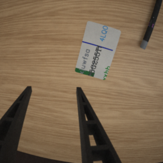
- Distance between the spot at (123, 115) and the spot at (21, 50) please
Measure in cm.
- 23.2 centimeters or so.
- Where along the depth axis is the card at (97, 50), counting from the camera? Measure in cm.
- About 19.6 centimeters.
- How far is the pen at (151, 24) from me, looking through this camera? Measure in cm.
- 16.4 centimeters or so.
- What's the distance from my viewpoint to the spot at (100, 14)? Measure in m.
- About 0.174 meters.
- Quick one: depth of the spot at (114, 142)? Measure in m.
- About 0.280 meters from the camera.
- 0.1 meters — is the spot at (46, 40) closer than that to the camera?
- no
